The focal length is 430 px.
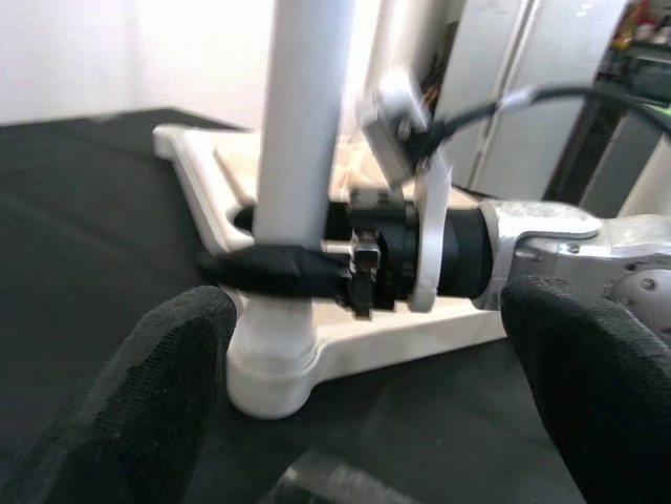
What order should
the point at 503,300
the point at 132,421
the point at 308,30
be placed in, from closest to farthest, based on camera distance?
the point at 132,421
the point at 503,300
the point at 308,30

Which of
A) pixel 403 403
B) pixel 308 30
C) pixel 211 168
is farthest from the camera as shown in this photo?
pixel 211 168

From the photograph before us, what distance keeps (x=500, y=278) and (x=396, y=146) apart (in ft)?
0.282

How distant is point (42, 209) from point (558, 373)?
1.711ft

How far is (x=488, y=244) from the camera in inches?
8.53

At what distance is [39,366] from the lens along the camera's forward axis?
272 millimetres

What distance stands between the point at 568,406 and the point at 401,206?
0.151m

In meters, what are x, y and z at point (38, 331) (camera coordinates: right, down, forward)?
(-0.211, 0.055, 0.298)

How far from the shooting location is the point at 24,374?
26.5 cm

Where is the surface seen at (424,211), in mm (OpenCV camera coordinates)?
(42, -20, 210)

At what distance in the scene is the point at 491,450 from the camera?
0.278 metres

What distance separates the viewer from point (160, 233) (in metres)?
0.446

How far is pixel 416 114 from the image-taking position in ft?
0.657

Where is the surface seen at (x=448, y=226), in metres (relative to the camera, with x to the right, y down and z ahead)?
(0.056, -0.014, 0.218)

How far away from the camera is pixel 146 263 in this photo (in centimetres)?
39.3

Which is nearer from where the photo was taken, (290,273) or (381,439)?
(290,273)

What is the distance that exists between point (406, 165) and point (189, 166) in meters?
0.384

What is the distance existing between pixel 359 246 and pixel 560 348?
138 millimetres

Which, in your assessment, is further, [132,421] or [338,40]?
[338,40]

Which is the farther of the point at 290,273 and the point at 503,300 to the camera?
the point at 290,273

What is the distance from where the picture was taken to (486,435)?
0.290 metres

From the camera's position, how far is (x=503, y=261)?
0.215 meters

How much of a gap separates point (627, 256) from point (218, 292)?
200 millimetres
